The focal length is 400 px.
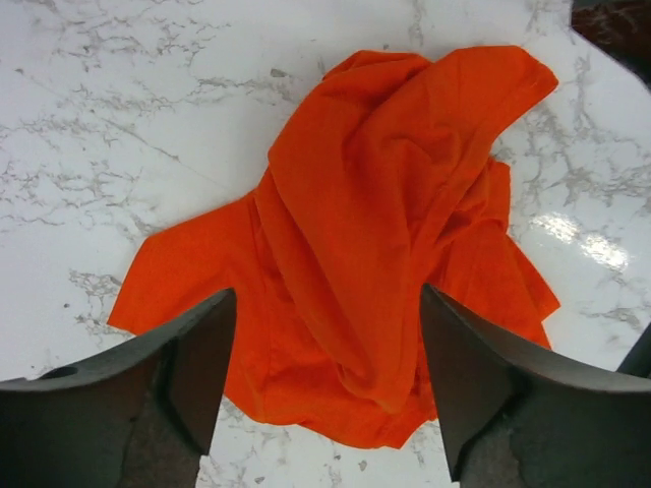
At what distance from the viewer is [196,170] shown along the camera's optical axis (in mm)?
368

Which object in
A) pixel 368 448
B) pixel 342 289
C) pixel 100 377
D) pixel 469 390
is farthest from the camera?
pixel 368 448

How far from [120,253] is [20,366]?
16.9 centimetres

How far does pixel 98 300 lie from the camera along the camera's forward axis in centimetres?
39.3

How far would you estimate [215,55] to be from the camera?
1.166 feet

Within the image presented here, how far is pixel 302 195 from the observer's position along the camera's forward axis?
0.997 feet

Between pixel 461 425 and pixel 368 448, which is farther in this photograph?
pixel 368 448

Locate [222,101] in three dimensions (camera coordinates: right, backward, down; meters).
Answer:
(-0.098, -0.359, -0.130)

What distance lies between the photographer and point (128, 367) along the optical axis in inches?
2.94

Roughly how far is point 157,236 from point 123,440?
32.9 centimetres

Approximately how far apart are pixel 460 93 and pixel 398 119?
5.2 centimetres

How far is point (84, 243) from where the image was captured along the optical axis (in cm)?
38.9

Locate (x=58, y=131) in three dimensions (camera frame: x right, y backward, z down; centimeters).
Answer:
(-26.3, -38.1, -11.0)

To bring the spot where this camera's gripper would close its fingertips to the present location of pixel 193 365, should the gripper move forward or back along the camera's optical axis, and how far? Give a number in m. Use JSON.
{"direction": "back", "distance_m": 0.047}

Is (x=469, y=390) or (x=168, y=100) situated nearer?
(x=469, y=390)

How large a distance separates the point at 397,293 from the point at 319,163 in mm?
117

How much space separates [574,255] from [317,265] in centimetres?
21.8

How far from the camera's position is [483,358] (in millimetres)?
87

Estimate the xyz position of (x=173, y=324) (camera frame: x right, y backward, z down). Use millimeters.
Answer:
(-42, -106, 21)

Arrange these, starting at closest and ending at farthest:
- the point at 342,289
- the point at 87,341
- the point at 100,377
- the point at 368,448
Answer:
1. the point at 100,377
2. the point at 342,289
3. the point at 368,448
4. the point at 87,341

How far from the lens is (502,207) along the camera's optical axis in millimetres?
321

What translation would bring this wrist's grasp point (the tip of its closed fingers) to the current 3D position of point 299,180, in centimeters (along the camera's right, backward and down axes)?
(-2.2, -15.5, -6.8)

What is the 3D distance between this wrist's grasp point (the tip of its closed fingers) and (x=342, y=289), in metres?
0.17

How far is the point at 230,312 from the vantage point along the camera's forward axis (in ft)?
0.46

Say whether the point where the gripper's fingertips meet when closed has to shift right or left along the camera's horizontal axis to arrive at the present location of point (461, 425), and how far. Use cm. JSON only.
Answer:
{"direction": "right", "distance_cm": 3.6}

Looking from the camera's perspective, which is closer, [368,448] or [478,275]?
[478,275]

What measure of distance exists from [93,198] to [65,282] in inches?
3.55
